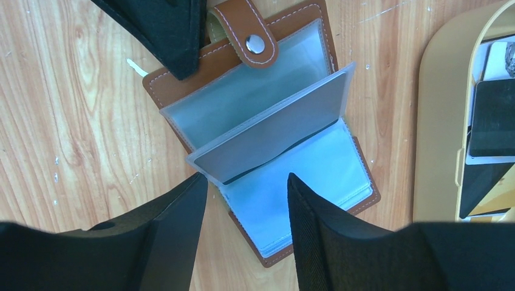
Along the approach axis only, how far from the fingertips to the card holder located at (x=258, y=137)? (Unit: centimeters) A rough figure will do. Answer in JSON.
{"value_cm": 1}
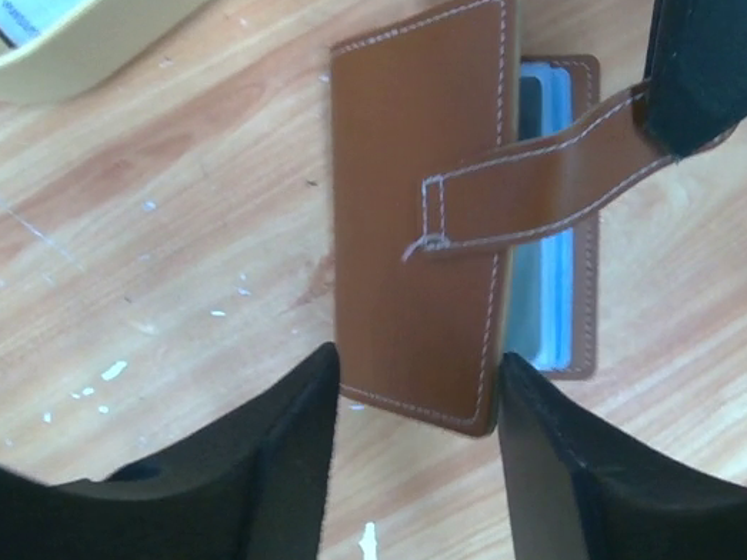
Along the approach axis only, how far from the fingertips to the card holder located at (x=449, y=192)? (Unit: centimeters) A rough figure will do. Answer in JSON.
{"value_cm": 3}
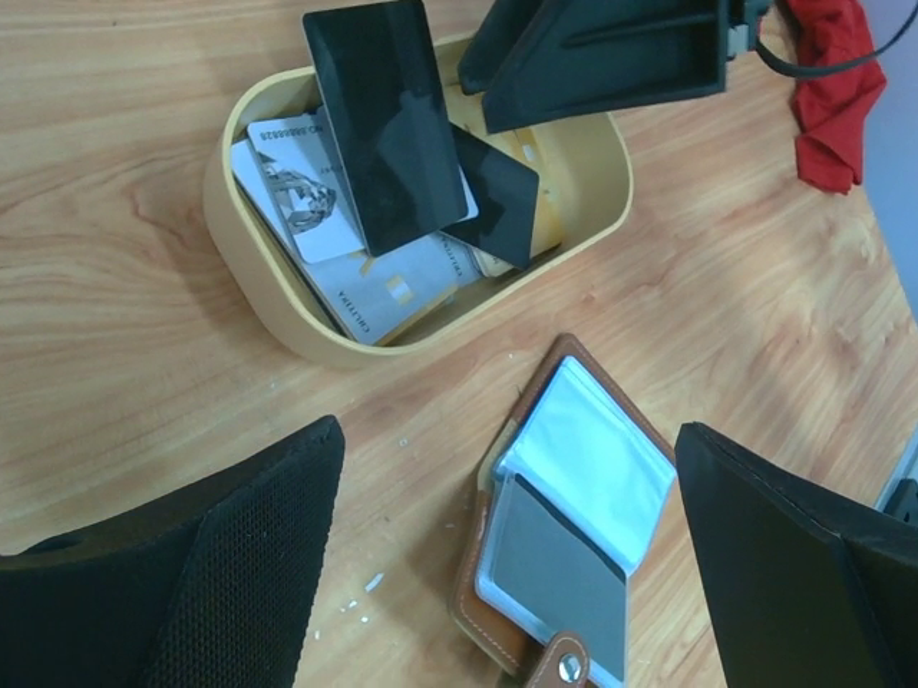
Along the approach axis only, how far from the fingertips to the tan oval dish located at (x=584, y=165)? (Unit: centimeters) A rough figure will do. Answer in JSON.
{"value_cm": 19}
